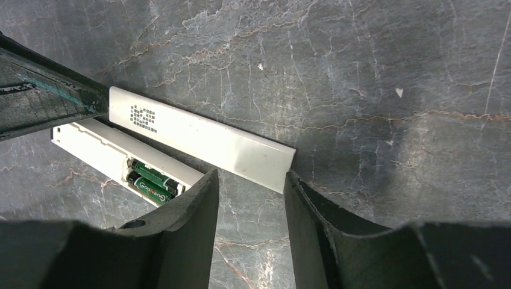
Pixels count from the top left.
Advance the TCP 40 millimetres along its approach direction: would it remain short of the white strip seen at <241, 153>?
No.
